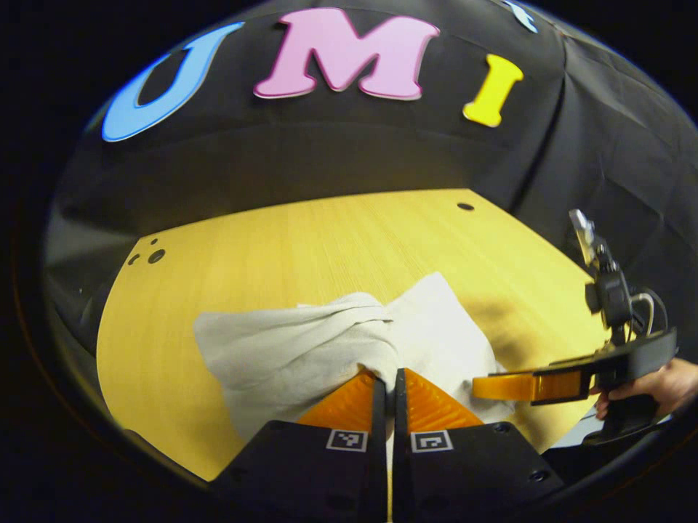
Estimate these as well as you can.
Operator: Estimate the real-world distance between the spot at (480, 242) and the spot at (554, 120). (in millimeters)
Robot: 716 mm
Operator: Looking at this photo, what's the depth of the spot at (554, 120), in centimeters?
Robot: 43.7 cm
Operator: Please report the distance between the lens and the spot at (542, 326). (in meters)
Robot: 0.252 m
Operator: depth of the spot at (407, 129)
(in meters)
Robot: 0.465 m
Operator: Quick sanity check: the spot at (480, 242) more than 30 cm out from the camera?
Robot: yes
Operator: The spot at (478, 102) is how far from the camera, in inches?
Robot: 16.2 in
